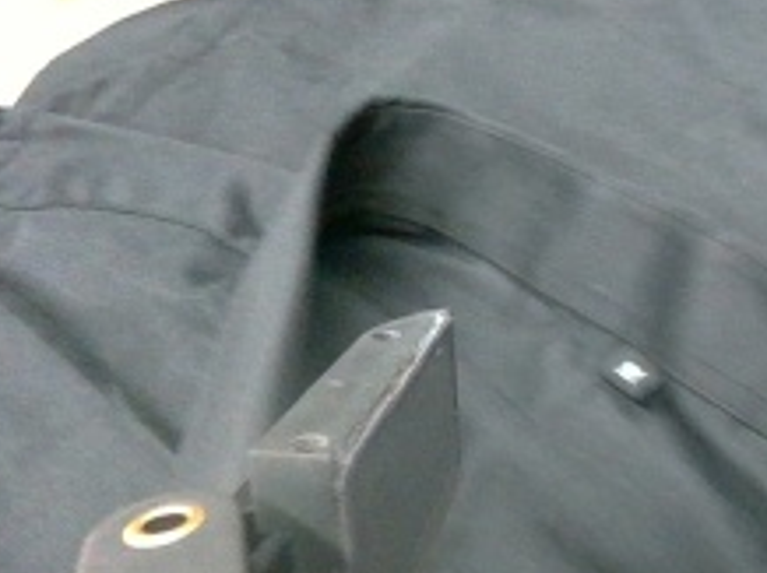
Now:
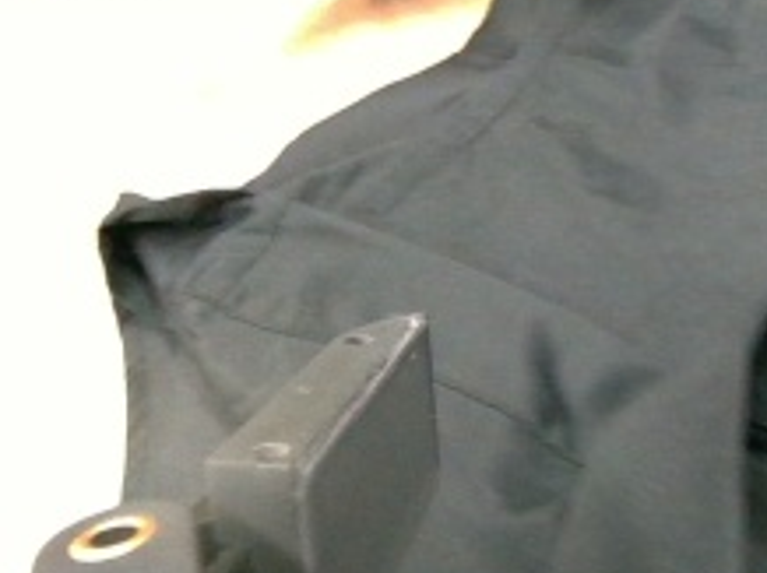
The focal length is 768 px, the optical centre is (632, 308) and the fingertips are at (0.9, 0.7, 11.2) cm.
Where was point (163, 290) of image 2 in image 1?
out of view
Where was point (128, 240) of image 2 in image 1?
out of view
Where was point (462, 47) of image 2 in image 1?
out of view
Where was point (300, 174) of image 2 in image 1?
[51, 92]
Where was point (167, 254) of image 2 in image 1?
out of view
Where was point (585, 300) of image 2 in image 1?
[280, 154]
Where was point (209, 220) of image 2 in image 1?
out of view
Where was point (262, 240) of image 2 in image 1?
[13, 144]
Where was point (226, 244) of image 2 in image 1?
out of view
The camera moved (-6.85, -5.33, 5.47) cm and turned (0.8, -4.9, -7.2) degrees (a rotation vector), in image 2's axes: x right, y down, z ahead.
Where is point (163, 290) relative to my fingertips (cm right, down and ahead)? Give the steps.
Same point in image 1: out of view, so can't triangulate
Depth by eye ≈ 19.8 cm
Right of the camera = (x - centre x) × depth / focal length = (163 - 632) × 19.8 / 768 = -12.1 cm
Down from the camera = (y - centre y) × depth / focal length = (290 - 308) × 19.8 / 768 = -0.5 cm
From the fingertips = (right, down, depth) - fingertips = (-12.1, -0.5, 19.8) - (0.9, 0.7, 11.2) = (-13.0, -1.2, 8.6) cm
Would the fingertips close on that exact spot? no
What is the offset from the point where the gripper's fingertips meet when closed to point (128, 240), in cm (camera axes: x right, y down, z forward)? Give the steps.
Same point in image 1: out of view, so can't triangulate
Depth by eye ≈ 19.9 cm
Right of the camera = (x - centre x) × depth / focal length = (128 - 632) × 19.9 / 768 = -13.1 cm
Down from the camera = (y - centre y) × depth / focal length = (240 - 308) × 19.9 / 768 = -1.8 cm
From the fingertips = (right, down, depth) - fingertips = (-13.1, -1.8, 19.9) - (0.9, 0.7, 11.2) = (-14.0, -2.5, 8.7) cm
Would the fingertips close on that exact spot? no
